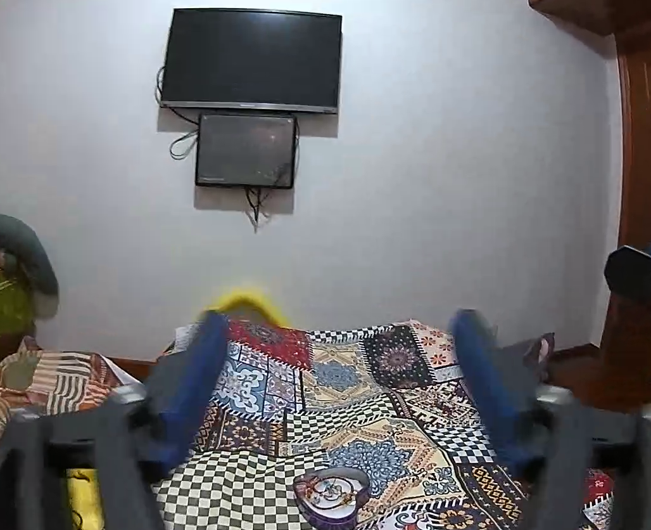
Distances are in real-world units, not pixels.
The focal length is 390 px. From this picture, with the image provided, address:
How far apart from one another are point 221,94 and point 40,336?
1.470 metres

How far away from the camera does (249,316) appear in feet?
5.409

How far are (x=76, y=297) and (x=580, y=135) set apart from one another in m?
2.753

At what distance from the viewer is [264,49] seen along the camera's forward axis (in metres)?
1.393

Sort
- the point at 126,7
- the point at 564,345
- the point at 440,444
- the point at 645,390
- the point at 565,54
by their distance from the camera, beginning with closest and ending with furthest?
the point at 440,444 → the point at 126,7 → the point at 645,390 → the point at 565,54 → the point at 564,345

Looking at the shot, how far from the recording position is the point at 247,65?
139.6cm

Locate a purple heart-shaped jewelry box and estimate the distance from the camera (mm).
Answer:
[332,499], 446 mm

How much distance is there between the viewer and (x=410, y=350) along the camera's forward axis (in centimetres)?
99.4

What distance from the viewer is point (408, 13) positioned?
150.3 cm

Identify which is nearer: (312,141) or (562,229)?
(312,141)

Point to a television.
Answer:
[251,61]

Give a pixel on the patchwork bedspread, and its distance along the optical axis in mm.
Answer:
(378, 416), 661 mm

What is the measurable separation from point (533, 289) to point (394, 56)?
1.410m

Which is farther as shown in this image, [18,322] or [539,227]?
[539,227]

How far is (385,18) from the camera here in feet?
4.903

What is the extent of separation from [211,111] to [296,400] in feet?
3.836

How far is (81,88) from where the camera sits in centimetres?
135.3

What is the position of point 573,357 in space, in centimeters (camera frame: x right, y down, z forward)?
(154.2, 63.6, 205.2)

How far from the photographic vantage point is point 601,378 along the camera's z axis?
1800 millimetres

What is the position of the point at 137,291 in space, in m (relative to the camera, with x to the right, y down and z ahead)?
(-0.832, 0.138, 1.583)
